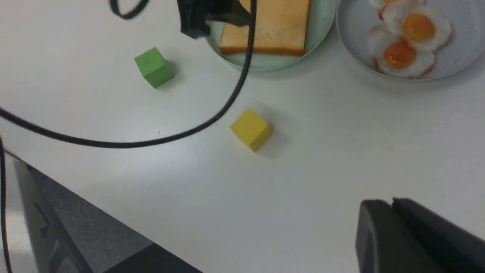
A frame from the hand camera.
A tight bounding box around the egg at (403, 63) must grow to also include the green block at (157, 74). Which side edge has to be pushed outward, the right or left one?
left
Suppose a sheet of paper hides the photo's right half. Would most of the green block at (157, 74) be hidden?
no
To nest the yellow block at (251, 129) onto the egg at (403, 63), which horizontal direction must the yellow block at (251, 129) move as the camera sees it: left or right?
right
